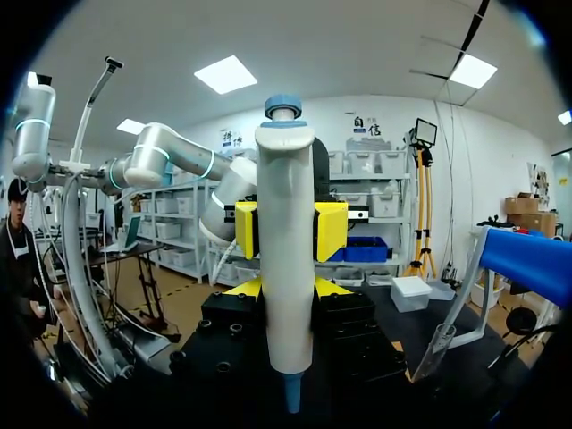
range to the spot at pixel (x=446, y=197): 72 in
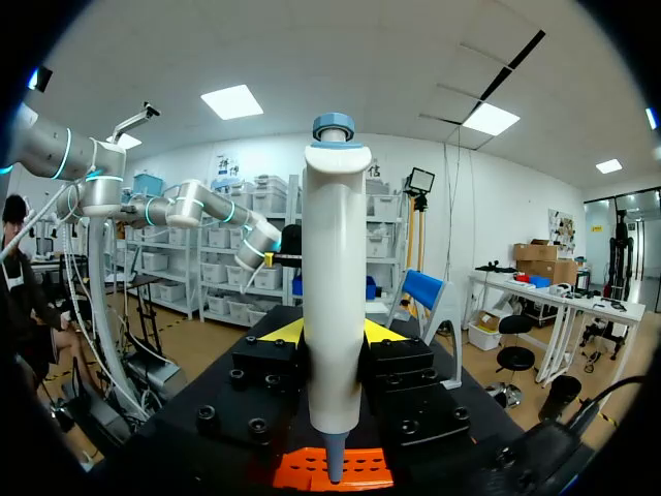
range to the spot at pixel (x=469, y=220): 106 in
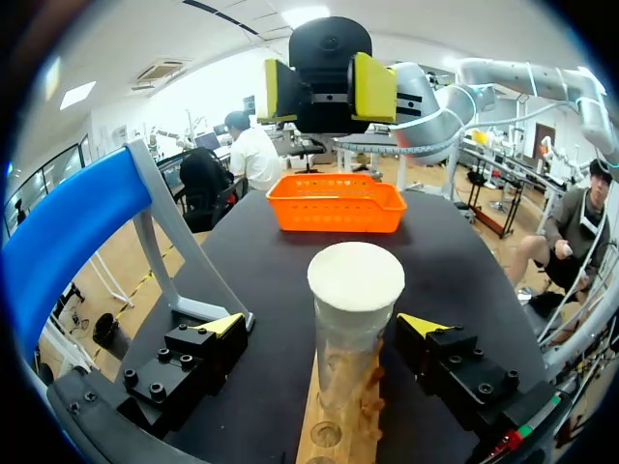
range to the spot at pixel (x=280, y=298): 12 in
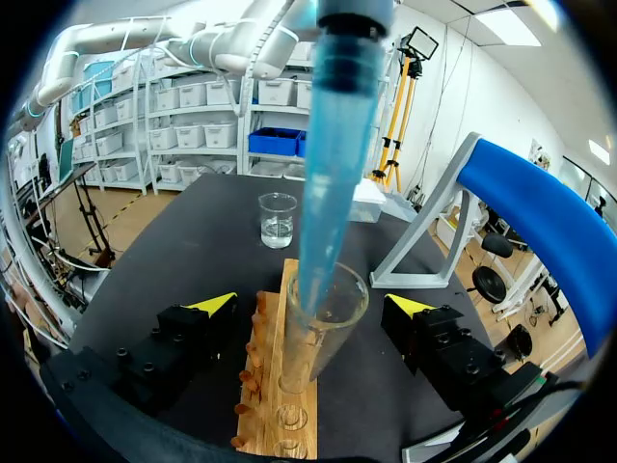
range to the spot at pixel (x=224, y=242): 14 in
